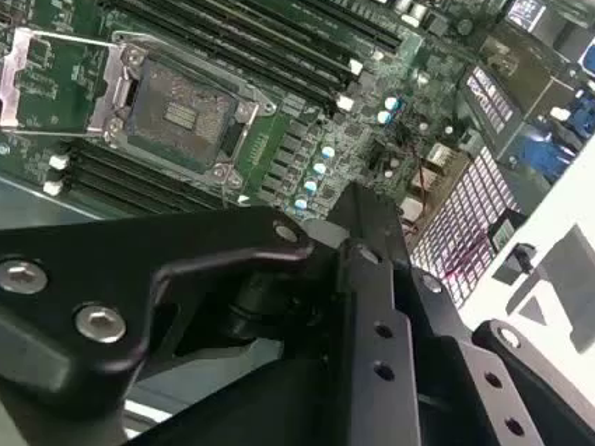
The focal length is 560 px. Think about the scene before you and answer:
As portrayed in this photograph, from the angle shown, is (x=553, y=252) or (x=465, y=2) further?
(x=553, y=252)

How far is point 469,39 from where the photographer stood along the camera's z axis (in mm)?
315

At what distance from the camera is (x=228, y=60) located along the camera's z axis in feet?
1.090

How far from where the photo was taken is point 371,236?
13.9 centimetres

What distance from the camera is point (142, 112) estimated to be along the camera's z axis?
1.153ft

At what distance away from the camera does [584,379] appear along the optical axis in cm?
46.0

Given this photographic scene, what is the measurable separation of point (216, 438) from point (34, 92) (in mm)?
341

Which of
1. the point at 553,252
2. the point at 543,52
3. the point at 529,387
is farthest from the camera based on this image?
the point at 553,252

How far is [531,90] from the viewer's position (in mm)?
229

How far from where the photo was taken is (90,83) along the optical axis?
34.8cm

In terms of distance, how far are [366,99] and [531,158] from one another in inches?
5.40

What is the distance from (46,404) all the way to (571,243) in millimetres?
319

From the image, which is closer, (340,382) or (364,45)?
(340,382)

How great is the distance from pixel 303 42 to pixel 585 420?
0.271m

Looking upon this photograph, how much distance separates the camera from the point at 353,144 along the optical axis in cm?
35.4

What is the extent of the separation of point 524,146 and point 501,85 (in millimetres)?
48

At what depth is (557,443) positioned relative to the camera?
98 mm

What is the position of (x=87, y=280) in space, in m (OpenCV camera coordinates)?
(-0.030, 0.008, 0.080)

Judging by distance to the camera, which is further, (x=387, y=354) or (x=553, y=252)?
(x=553, y=252)

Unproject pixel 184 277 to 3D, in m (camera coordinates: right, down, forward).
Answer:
(-0.019, 0.009, 0.093)

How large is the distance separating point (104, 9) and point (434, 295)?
10.98 inches

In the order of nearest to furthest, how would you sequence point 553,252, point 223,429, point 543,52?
point 223,429, point 543,52, point 553,252

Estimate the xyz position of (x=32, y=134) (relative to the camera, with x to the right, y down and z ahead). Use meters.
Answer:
(-0.171, -0.057, 0.368)
